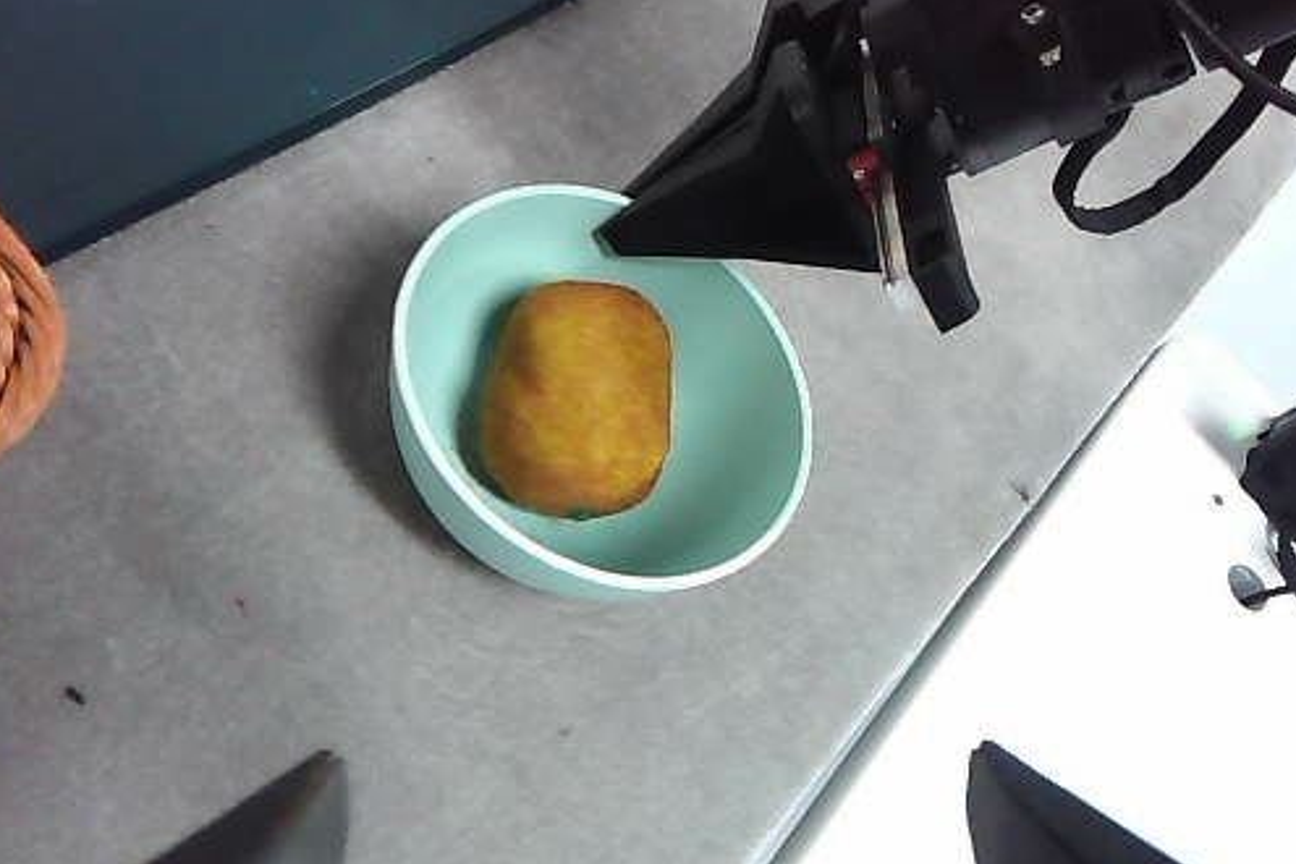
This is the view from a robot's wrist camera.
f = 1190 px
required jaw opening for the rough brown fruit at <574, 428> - 2.0 inches
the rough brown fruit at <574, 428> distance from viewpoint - 12.5 inches
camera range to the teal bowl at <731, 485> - 13.7 inches
